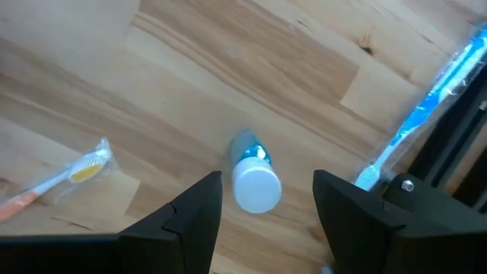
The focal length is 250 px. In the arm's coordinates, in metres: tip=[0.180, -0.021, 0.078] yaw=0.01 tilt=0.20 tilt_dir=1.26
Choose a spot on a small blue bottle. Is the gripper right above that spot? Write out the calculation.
Small blue bottle: pixel (253, 179)
Spot straight below the gripper: (271, 176)
Gap right in the picture ~ -0.009 m
Gap up in the picture ~ -0.001 m
Picture right, in the arm's axes = (cos(yaw), sin(yaw)) = (cos(0.01), sin(0.01)) = (1.000, 0.010)
Picture up, in the arm's axes = (-sin(yaw), cos(yaw)) = (-0.010, 1.000)
Move = gap right * picture right + gap up * picture up = -0.009 * (1.000, 0.010) + (-0.001) * (-0.010, 1.000) = (-0.009, -0.001) m
New position = tip + move = (0.180, -0.021) + (-0.009, -0.001) = (0.171, -0.022) m
Length of the move = sqrt((-0.009)**2 + (-0.001)**2) = 0.009 m
Lined up (within 0.02 m)? 0.009 < 0.02, so yes
